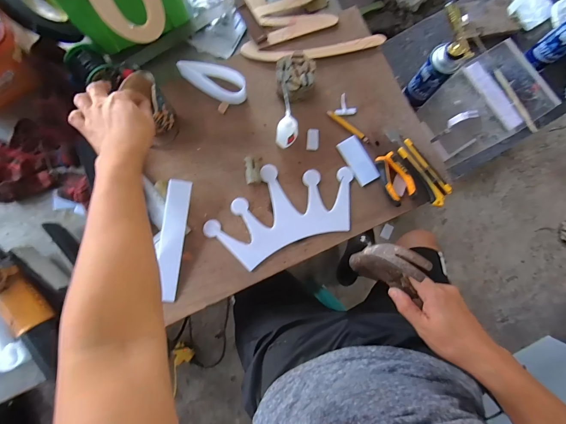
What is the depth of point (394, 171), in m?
0.551
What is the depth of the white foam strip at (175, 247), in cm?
53.6
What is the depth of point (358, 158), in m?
0.570
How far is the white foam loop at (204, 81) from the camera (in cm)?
57.1
